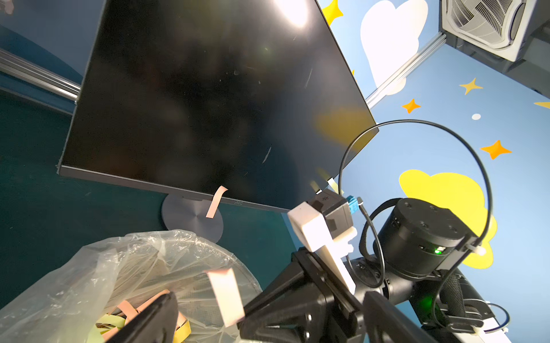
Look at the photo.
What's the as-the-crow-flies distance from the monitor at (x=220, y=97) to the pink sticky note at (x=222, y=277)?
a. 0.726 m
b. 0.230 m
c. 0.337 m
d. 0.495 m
b
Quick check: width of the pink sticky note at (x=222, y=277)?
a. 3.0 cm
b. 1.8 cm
b
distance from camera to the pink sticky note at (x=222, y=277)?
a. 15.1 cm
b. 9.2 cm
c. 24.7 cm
a
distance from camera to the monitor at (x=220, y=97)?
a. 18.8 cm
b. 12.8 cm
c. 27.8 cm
c
